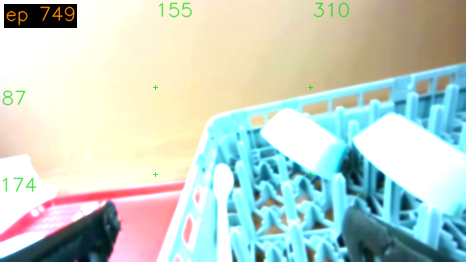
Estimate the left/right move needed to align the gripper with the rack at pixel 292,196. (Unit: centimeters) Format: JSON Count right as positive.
{"right_cm": 6.7}

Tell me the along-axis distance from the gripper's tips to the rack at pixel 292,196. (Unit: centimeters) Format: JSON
{"value_cm": 13.6}

